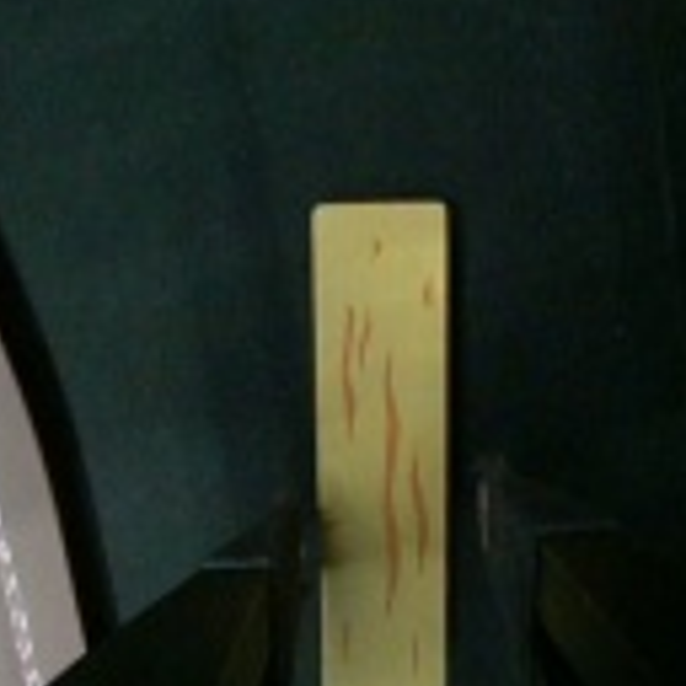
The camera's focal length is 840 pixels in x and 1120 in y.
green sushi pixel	Not in the image
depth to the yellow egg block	17.0 cm
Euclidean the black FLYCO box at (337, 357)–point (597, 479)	Not visible
